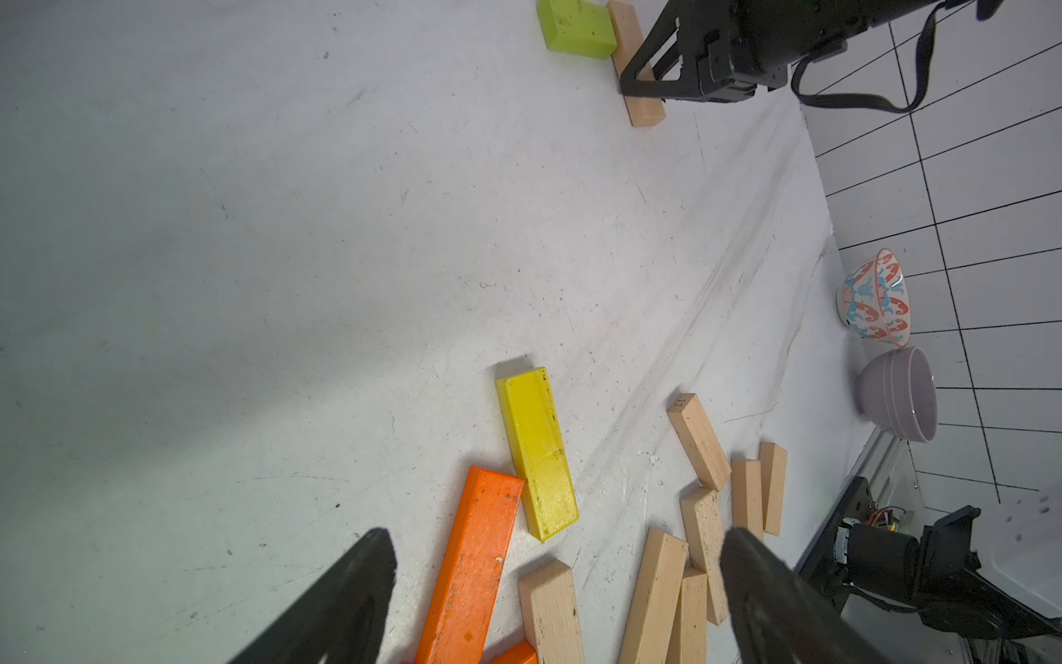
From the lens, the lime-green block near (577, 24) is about 0.269 meters away.
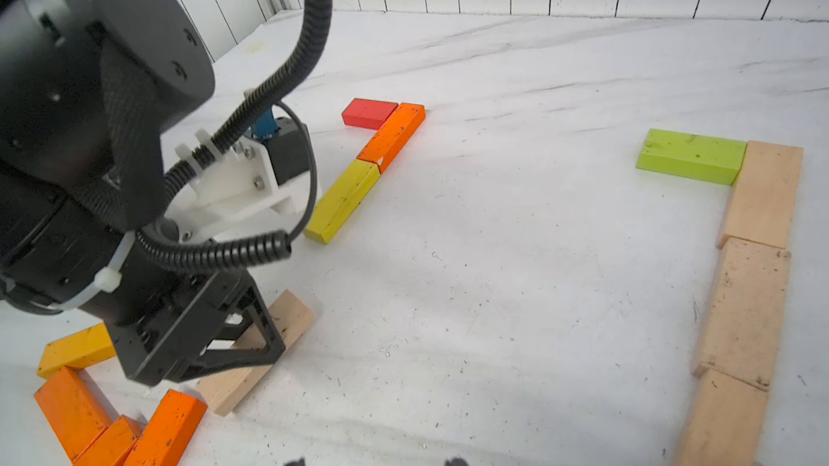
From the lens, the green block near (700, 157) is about 0.284 meters away.
